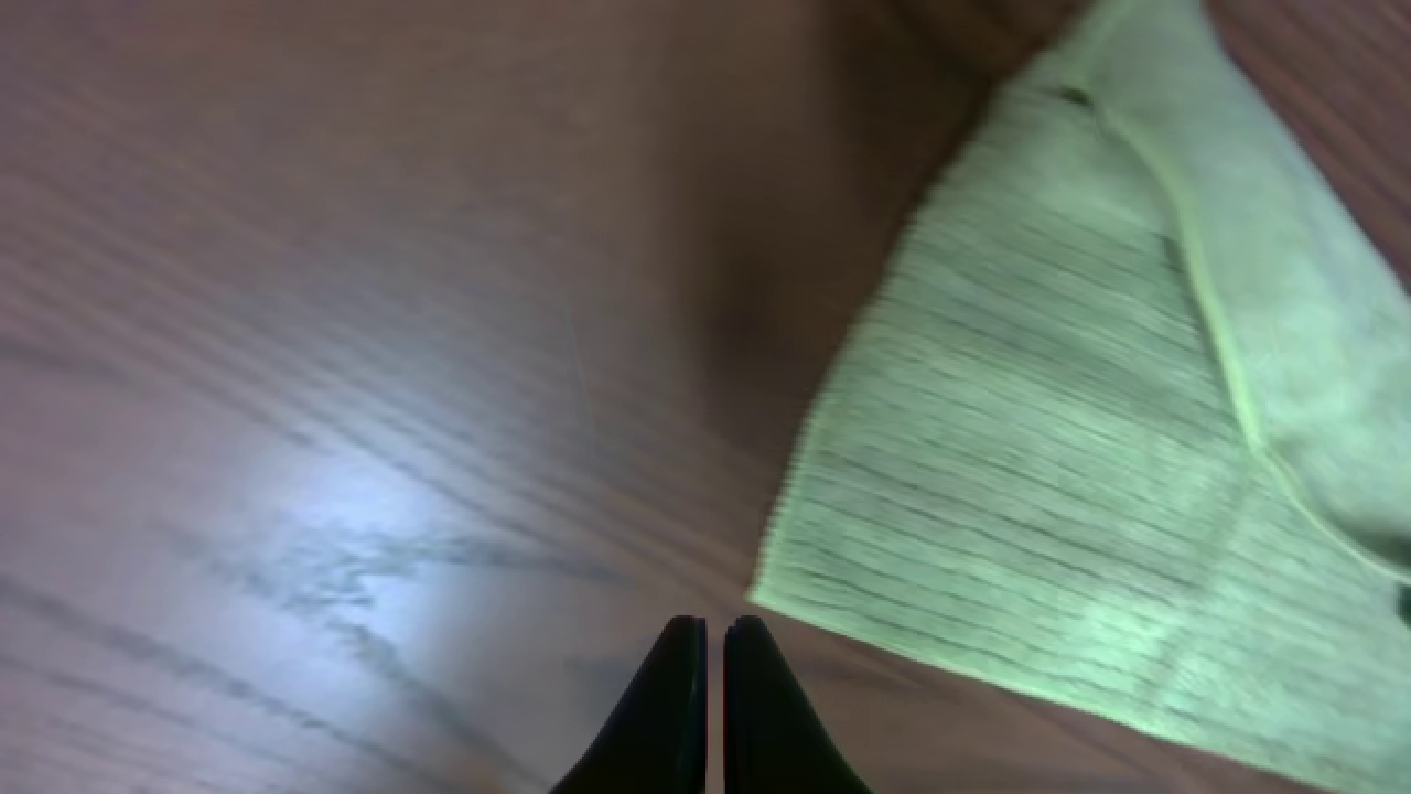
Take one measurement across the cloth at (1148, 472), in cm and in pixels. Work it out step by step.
True size ~ 20.9 cm
Opposite edges: (1074, 707), (1265, 106)
Size in pixels = sqrt((1265 - 1074)**2 + (707 - 106)**2) = 631 px
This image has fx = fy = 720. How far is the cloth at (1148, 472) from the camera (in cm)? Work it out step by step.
Depth = focal length * true size / size in pixels = 720 * 20.9 / 631 = 23.8 cm
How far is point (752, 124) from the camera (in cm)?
20.6
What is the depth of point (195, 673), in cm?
20.3
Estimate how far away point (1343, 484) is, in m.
0.251
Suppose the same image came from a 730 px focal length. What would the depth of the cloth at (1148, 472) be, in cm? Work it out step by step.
Depth = focal length * true size / size in pixels = 730 * 20.9 / 631 = 24.2 cm
